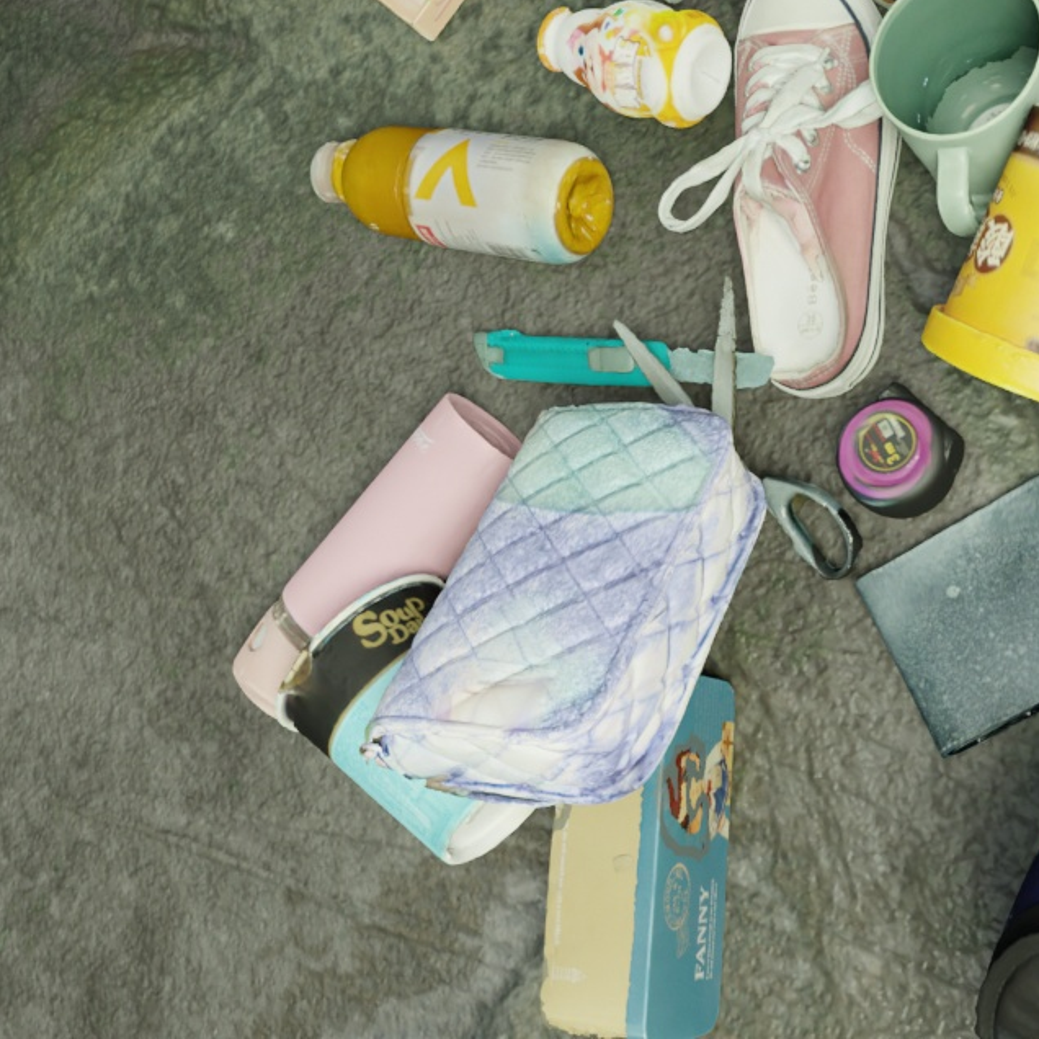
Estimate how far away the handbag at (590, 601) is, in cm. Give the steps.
Edge pixels: (691, 404), (483, 796)
True size across the view ≈ 20.2 cm
Size in pixels = √((691 − 483)² + (796 − 404)²) = 444 px
Focal length ≈ 1500 px
Depth = focal length × true size ÷ size in pixels = 1500 × 20.2 ÷ 444 = 68.2 cm
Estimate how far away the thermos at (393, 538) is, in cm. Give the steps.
Edge pixels: (499, 420), (258, 708)
True size across the view ≈ 20.9 cm
Size in pixels = √((499 − 258)² + (708 − 420)²) = 376 px
Depth = focal length × true size ÷ size in pixels = 1500 × 20.9 ÷ 376 = 83.4 cm
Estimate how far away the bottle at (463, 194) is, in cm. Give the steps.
Edge pixels: (310, 167), (614, 210)
True size across the view ≈ 17.6 cm
Size in pixels = √((614 − 310)² + (210 − 167)²) = 307 px
Depth = focal length × true size ÷ size in pixels = 1500 × 17.6 ÷ 307 = 86.0 cm
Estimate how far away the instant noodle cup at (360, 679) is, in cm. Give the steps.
Edge pixels: (358, 600), (462, 863)
True size across the view ≈ 14.6 cm
Size in pixels = √((462 − 358)² + (863 − 600)²) = 283 px
Depth = focal length × true size ÷ size in pixels = 1500 × 14.6 ÷ 283 = 77.4 cm
